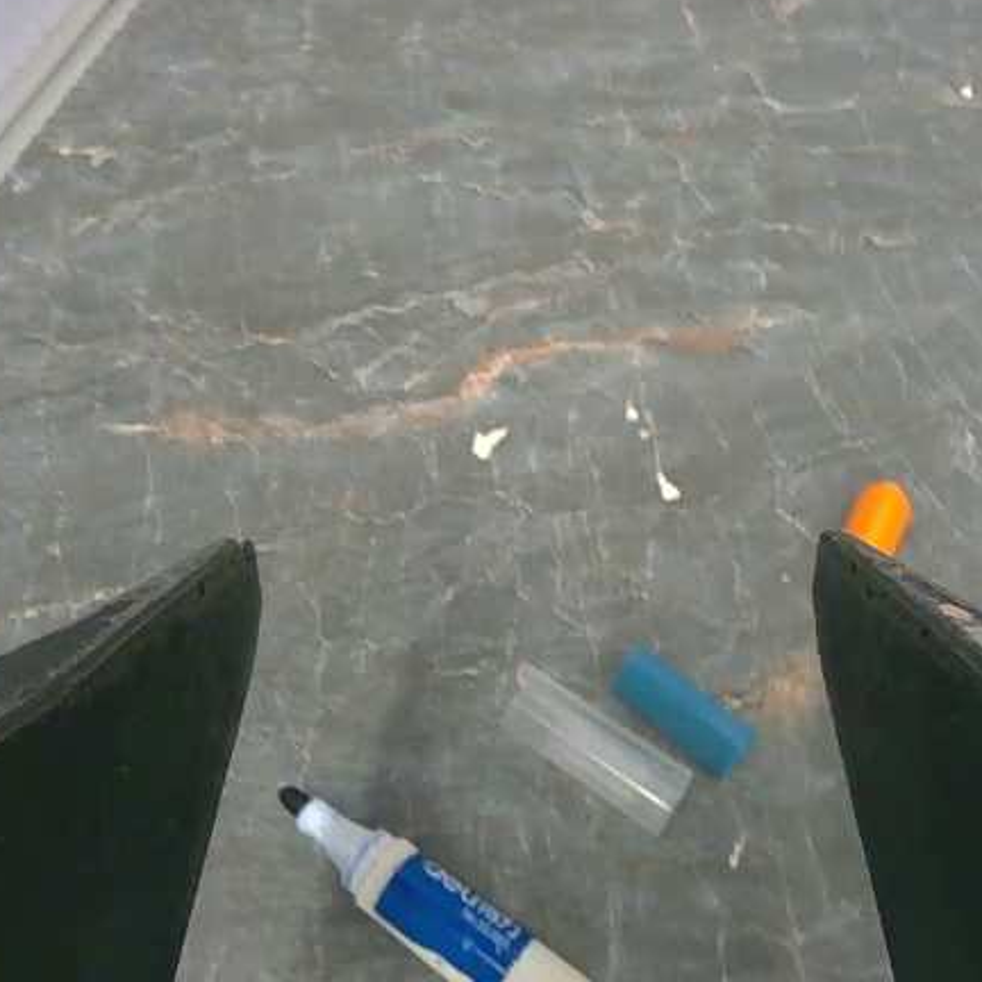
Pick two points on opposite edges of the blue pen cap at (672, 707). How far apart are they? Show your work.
Physical size ≈ 3.1 cm
Endpoints: (620, 666), (742, 761)
Size in pixels = √((742 - 620)² + (761 - 666)²) = 155 px
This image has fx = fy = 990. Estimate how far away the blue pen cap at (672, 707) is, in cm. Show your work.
Distance from the camera = focal length · physical size / size in pixels = 990 · 3.1 / 155 = 19.8 cm
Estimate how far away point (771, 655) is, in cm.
21.8
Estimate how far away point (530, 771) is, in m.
0.206
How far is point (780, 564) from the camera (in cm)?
23.0
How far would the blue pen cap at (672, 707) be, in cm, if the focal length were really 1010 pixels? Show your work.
Distance from the camera = focal length · physical size / size in pixels = 1010 · 3.1 / 155 = 20.2 cm
